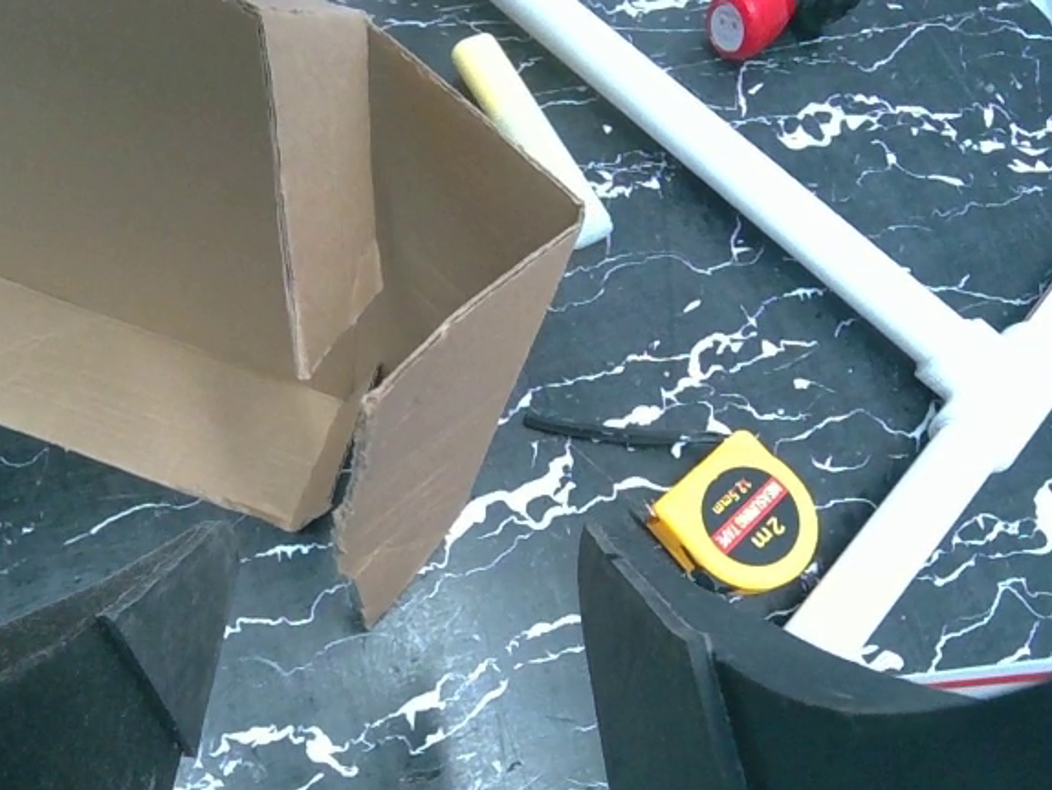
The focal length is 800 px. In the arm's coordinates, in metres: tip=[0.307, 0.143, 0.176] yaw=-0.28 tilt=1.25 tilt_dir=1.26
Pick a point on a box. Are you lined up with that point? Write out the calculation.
Box: at (147, 242)
Spot straight below the gripper: (366, 653)
Error right in the image: about -0.076 m
Error up in the image: about 0.116 m
Image right, in the arm's axes = (cos(yaw), sin(yaw)) = (cos(-0.28), sin(-0.28)) = (0.961, -0.276)
Image up, in the arm's axes = (-sin(yaw), cos(yaw)) = (0.276, 0.961)
Move = error right * image right + error up * image up = -0.076 * (0.961, -0.276) + 0.116 * (0.276, 0.961) = (-0.041, 0.132) m
New position = tip + move = (0.307, 0.143) + (-0.041, 0.132) = (0.266, 0.275) m
Length of the move = sqrt((-0.041)^2 + 0.132^2) = 0.138 m
Lined up (within 0.02 m)? 0.138 >= 0.02, so no
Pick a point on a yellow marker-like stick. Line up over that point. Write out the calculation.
Yellow marker-like stick: at (503, 96)
Spot straight below the gripper: (366, 653)
Error right in the image: about 0.055 m
Error up in the image: about 0.252 m
Image right, in the arm's axes = (cos(yaw), sin(yaw)) = (cos(-0.28), sin(-0.28)) = (0.961, -0.276)
Image up, in the arm's axes = (-sin(yaw), cos(yaw)) = (0.276, 0.961)
Move = error right * image right + error up * image up = 0.055 * (0.961, -0.276) + 0.252 * (0.276, 0.961) = (0.122, 0.227) m
New position = tip + move = (0.307, 0.143) + (0.122, 0.227) = (0.429, 0.370) m
Length of the move = sqrt(0.122^2 + 0.227^2) = 0.258 m
Lined up to begin with (within 0.02 m)? 0.258 >= 0.02, so no
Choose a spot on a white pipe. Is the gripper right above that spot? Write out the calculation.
White pipe: at (752, 182)
Spot straight below the gripper: (366, 653)
Error right in the image: about 0.168 m
Error up in the image: about 0.208 m
Image right, in the arm's axes = (cos(yaw), sin(yaw)) = (cos(-0.28), sin(-0.28)) = (0.961, -0.276)
Image up, in the arm's axes = (-sin(yaw), cos(yaw)) = (0.276, 0.961)
Move = error right * image right + error up * image up = 0.168 * (0.961, -0.276) + 0.208 * (0.276, 0.961) = (0.219, 0.154) m
New position = tip + move = (0.307, 0.143) + (0.219, 0.154) = (0.526, 0.297) m
Length of the move = sqrt(0.219^2 + 0.154^2) = 0.268 m
Lined up (within 0.02 m)? 0.268 >= 0.02, so no
